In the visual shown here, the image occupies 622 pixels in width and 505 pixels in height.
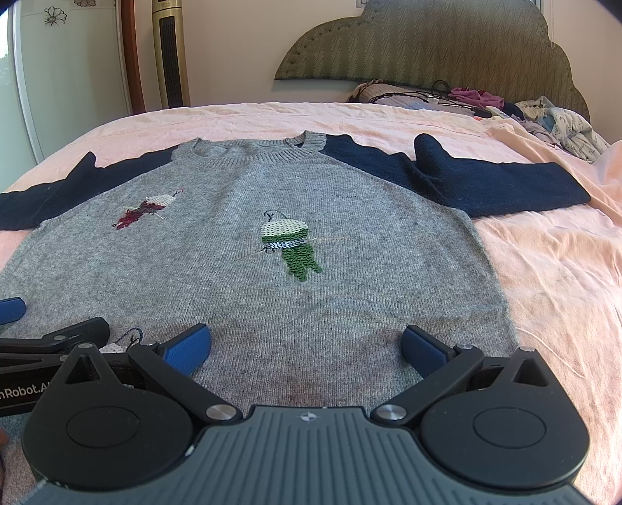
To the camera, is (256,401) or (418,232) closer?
(256,401)

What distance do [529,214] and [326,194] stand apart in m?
0.214

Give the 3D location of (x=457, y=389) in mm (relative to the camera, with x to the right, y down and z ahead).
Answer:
(42, 36, 67)

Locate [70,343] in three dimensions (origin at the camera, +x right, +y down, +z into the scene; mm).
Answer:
(-109, 39, 96)

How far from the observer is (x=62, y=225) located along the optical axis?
0.216 m

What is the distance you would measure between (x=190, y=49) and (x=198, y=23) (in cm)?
14.2

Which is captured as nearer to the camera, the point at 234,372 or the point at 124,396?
the point at 124,396

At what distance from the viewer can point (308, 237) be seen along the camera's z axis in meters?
0.205

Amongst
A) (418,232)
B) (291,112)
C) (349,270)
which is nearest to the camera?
(349,270)

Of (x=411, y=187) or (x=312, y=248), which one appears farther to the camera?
(x=411, y=187)

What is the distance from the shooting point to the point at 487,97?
104.6 centimetres

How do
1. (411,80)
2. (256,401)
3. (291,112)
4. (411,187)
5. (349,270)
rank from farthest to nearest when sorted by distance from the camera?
(411,80) → (291,112) → (411,187) → (349,270) → (256,401)

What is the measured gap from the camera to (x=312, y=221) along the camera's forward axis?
22.0 centimetres

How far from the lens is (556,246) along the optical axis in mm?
196

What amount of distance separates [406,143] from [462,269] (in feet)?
0.876

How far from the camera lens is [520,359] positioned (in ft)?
0.230

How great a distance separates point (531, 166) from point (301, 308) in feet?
1.412

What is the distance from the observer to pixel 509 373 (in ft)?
0.211

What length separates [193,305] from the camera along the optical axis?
0.509 ft

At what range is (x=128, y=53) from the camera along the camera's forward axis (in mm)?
965

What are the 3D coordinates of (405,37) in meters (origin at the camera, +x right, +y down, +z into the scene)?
(0.454, -1.036, 0.993)

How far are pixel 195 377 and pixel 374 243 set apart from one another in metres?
0.143

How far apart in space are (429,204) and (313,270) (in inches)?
5.11
